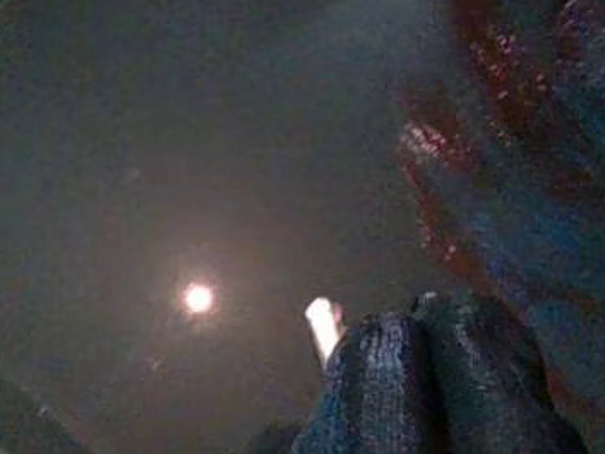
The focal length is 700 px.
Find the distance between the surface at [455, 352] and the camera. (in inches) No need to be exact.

3

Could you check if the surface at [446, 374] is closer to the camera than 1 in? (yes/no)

no

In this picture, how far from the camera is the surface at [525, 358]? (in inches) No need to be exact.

3

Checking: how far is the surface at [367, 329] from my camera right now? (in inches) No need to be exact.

3

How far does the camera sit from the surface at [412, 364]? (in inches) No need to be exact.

3

